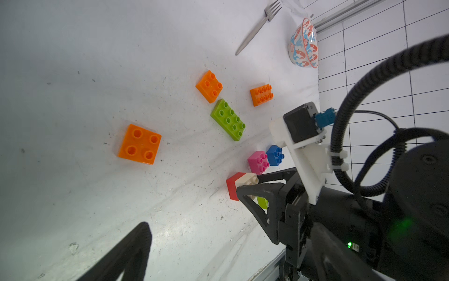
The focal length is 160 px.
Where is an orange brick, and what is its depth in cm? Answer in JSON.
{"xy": [141, 142], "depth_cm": 15.5}
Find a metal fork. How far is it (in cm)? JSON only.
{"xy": [272, 10], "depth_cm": 37.5}
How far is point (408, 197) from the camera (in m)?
0.09
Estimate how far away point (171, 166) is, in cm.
18.7
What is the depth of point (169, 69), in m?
0.19
